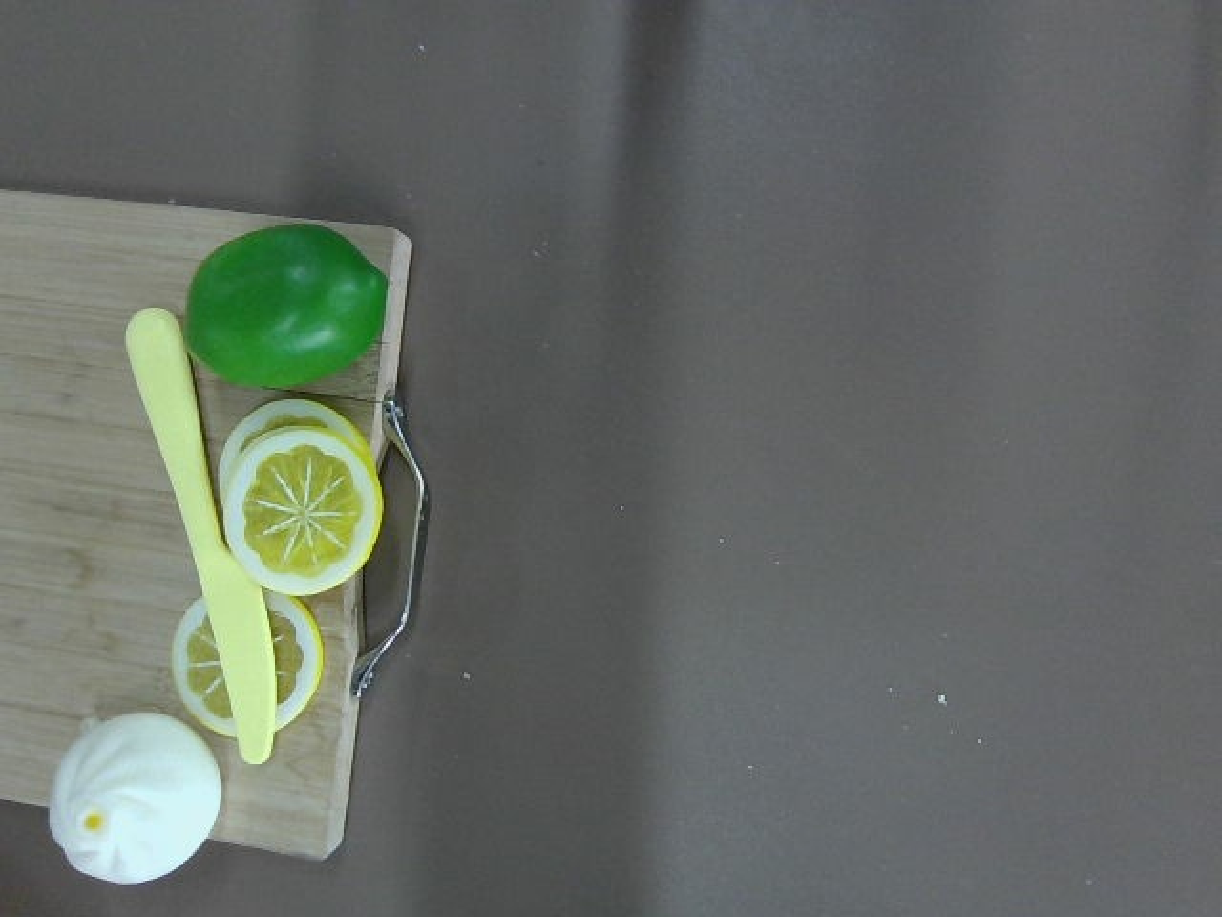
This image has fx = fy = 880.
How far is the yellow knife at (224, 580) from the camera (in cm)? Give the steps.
Physical span ≈ 16.8 cm
Endpoints: (149, 310), (271, 746)
Apparent span = sqrt((271 - 149)^2 + (746 - 310)^2) = 453 px
Distance = focal length * physical span / apparent span = 880 * 16.8 / 453 = 32.6 cm
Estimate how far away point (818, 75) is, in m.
0.324
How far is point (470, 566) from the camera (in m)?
0.340
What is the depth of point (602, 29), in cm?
33.3
